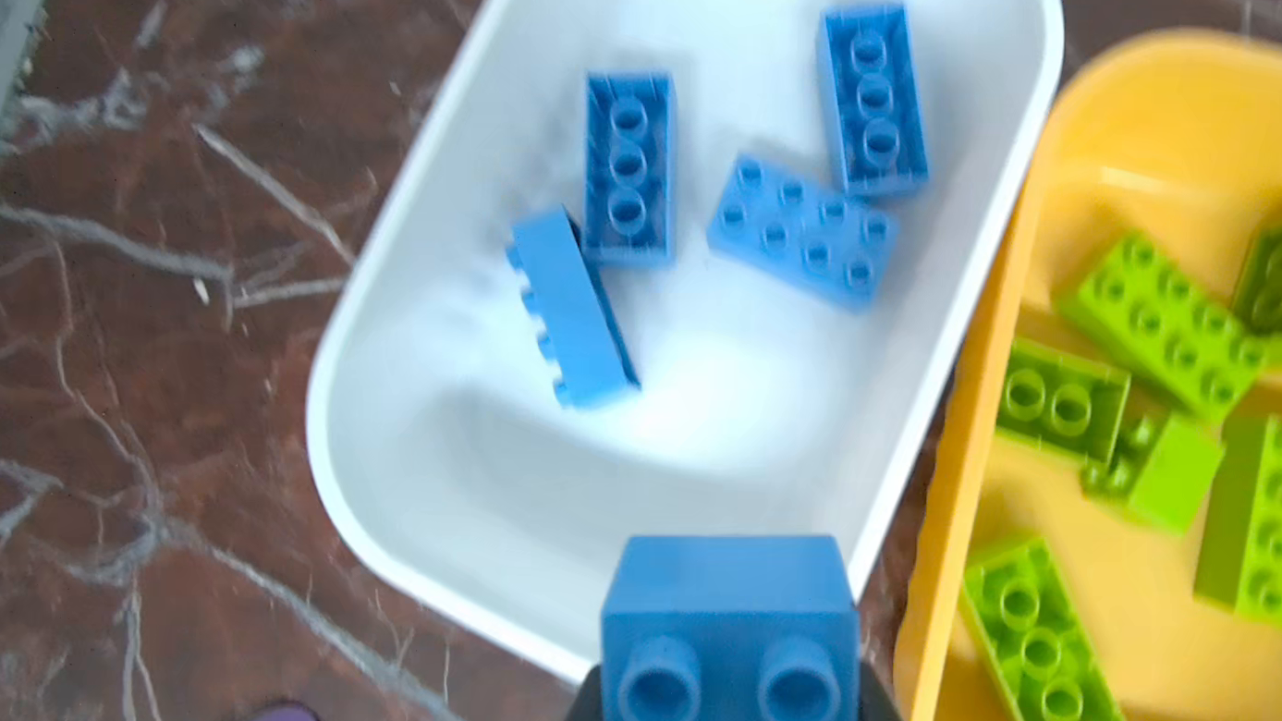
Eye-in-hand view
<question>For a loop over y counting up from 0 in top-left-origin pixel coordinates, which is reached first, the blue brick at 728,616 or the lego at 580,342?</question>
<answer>the lego</answer>
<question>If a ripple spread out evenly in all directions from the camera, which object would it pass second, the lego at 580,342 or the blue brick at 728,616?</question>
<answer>the lego</answer>
